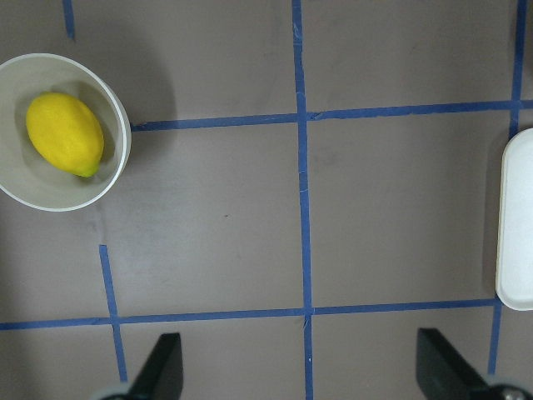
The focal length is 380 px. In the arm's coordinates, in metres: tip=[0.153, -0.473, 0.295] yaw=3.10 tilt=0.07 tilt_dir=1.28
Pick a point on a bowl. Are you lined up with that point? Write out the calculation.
Bowl: at (42, 187)
Going straight down, the gripper lands at: (283, 207)
Gap right in the picture ≈ -0.261 m
Gap up in the picture ≈ 0.033 m
Picture right, in the arm's axes = (cos(yaw), sin(yaw)) = (cos(3.10), sin(3.10)) = (-0.999, 0.042)
Picture up, in the arm's axes = (-sin(yaw), cos(yaw)) = (-0.042, -0.999)
Move = gap right × picture right + gap up × picture up = -0.261 × (-0.999, 0.042) + 0.033 × (-0.042, -0.999) = (0.259, -0.044) m
Target = tip + move = (0.153, -0.473) + (0.259, -0.044) = (0.412, -0.517) m
Distance to move = √(0.259² + (-0.044)²) = 0.263 m
Lined up (within 0.02 m)? 0.263 ≥ 0.02, so no
